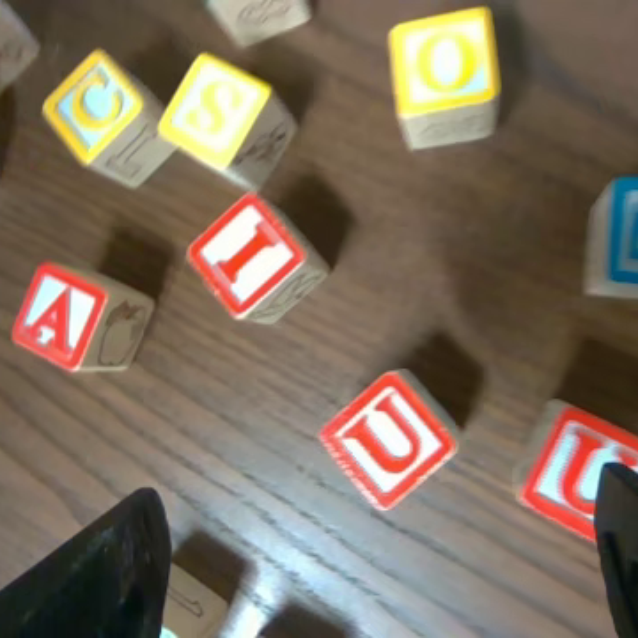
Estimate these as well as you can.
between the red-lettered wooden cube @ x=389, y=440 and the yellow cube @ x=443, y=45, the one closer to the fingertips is the red-lettered wooden cube.
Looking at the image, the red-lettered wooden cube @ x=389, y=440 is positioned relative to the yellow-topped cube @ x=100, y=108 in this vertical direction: down.
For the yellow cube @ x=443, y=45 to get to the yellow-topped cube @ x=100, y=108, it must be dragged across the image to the left.
